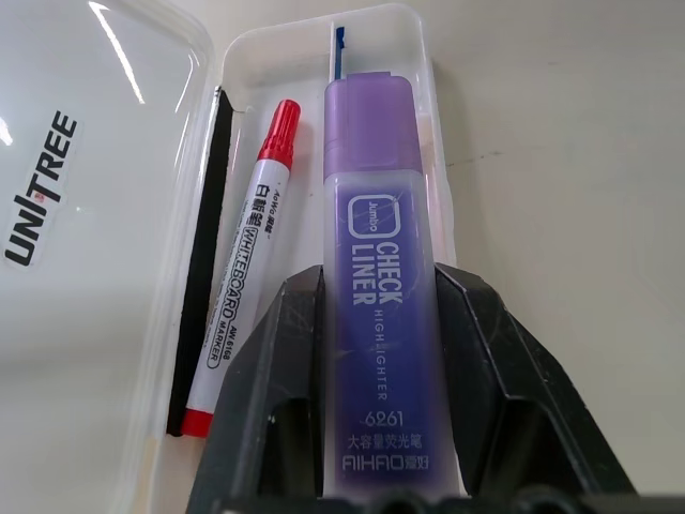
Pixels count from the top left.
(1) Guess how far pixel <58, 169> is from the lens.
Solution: Around 13.2 cm.
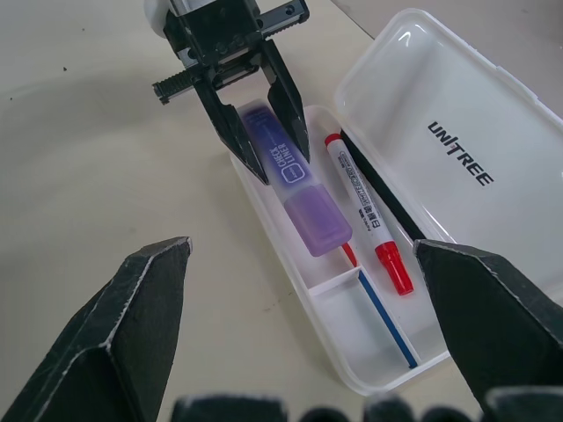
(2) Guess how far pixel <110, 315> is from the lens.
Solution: Around 6.1 cm.
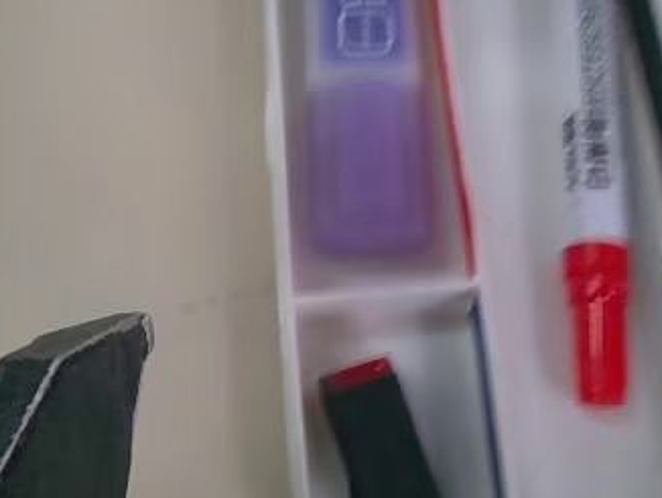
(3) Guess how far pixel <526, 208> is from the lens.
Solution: Around 17.4 cm.
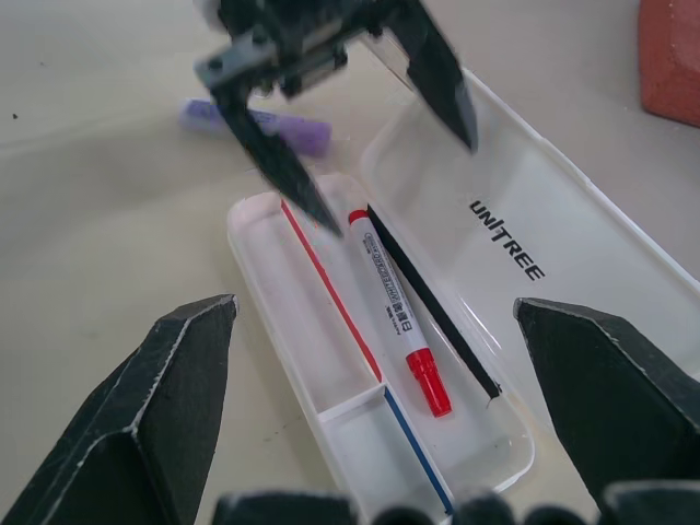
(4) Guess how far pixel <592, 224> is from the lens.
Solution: Around 19.1 cm.
